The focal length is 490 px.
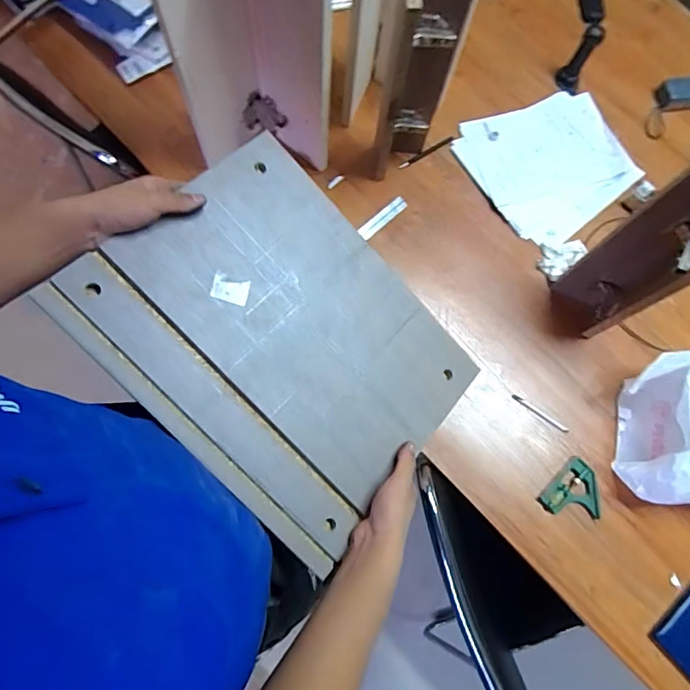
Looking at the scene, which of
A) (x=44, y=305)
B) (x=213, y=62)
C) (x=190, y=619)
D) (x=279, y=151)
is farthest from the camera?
(x=213, y=62)

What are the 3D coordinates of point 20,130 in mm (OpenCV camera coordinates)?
(-837, -554, 1259)

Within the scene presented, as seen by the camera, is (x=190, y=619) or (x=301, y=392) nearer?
(x=190, y=619)

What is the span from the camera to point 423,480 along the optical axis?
824mm

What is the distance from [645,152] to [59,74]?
1.220 m

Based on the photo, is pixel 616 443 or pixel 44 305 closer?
pixel 44 305

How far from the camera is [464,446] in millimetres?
851

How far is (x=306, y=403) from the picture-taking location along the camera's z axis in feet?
1.811

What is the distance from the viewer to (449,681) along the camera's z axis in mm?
1410

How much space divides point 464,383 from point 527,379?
308 mm

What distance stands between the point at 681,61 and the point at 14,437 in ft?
4.751

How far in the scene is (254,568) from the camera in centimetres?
46.7

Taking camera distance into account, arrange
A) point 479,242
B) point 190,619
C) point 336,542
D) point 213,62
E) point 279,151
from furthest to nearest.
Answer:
point 479,242 > point 213,62 > point 279,151 > point 336,542 > point 190,619

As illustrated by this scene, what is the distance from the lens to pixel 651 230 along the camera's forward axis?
712mm

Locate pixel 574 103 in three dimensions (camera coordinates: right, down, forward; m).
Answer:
(0.480, -0.505, 1.022)

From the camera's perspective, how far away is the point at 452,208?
0.964 meters

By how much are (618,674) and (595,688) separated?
81 millimetres

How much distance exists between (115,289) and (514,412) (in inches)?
26.71

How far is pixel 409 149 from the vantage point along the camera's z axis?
3.213ft

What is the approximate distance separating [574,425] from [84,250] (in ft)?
2.651

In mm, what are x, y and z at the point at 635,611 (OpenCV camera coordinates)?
(473, 433, 794)

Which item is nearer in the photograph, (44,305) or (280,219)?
(44,305)

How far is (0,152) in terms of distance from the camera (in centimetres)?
129.8
